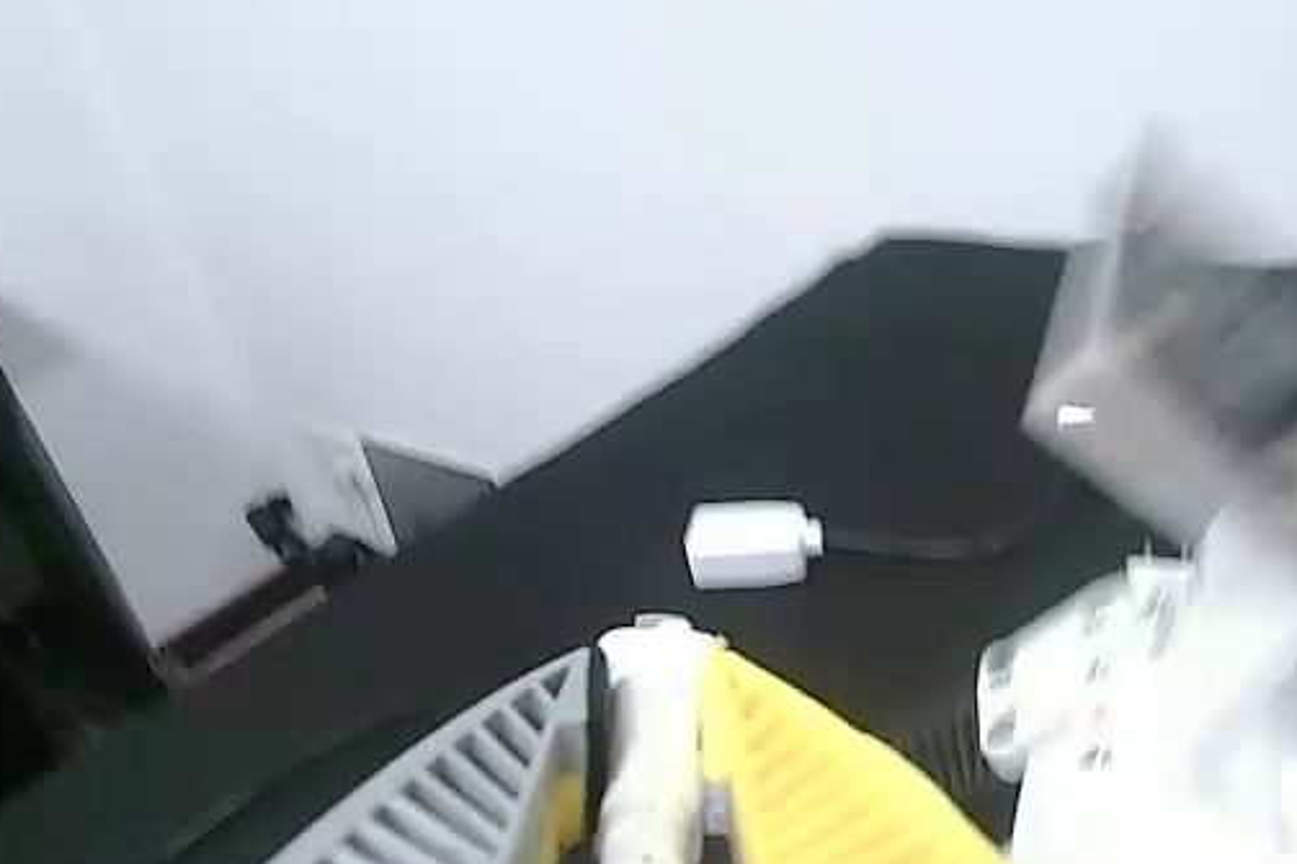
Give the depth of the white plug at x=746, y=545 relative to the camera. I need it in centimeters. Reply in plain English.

The range from the camera to the white plug at x=746, y=545 is 48.0 centimetres.

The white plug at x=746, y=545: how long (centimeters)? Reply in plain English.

The estimated length of the white plug at x=746, y=545 is 5.6 centimetres.

